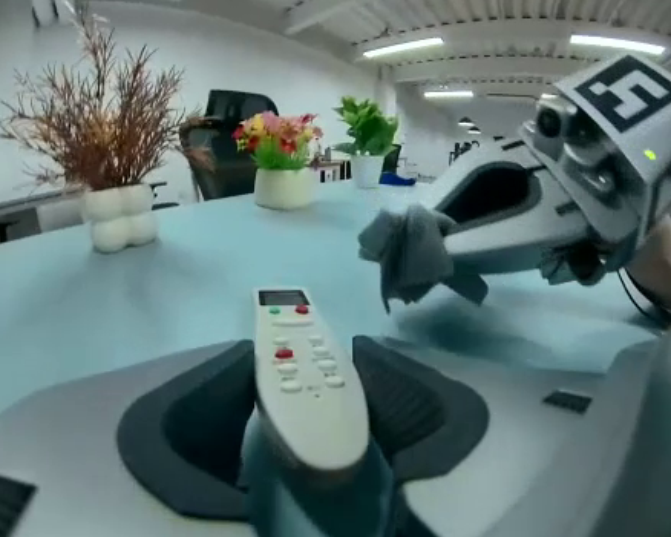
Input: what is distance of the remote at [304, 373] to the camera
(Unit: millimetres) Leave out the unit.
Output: 94
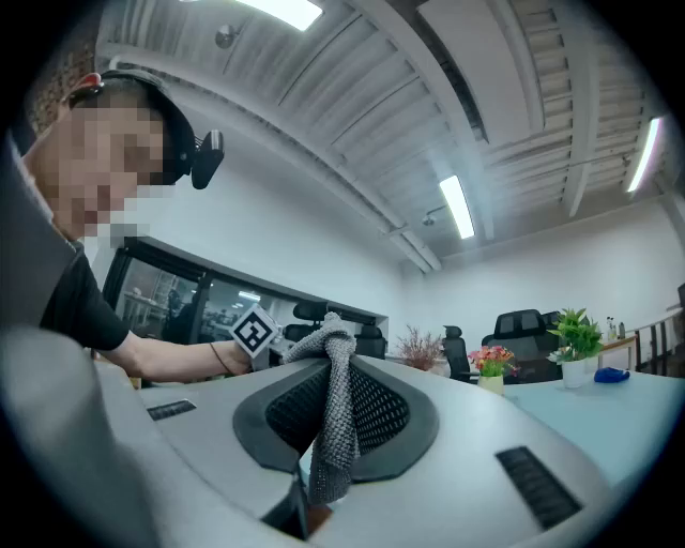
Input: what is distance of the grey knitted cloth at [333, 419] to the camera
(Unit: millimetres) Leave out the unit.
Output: 77
